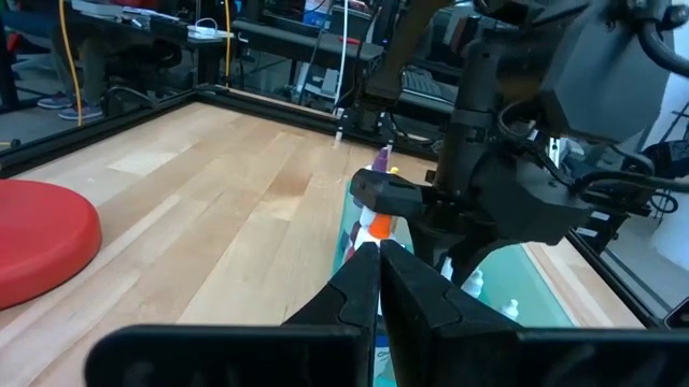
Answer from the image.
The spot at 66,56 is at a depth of 1.797 m.
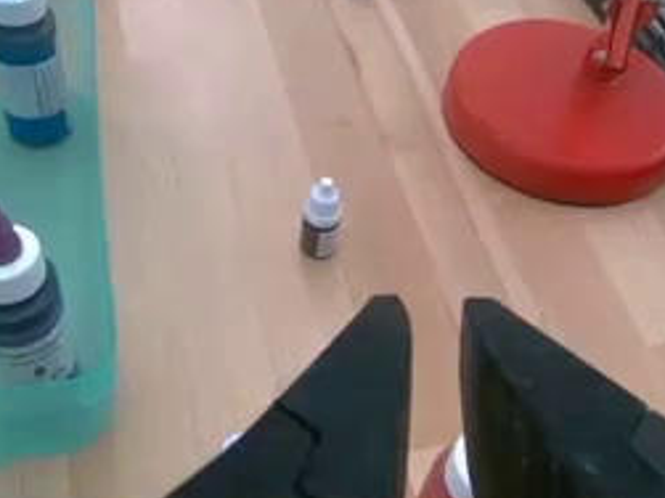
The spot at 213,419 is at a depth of 0.382 m.
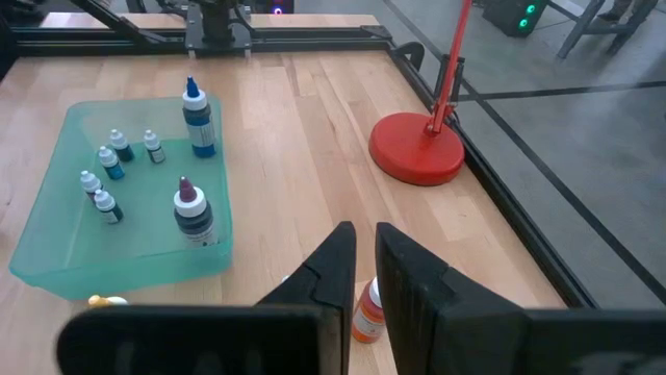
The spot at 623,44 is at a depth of 3.476 m.
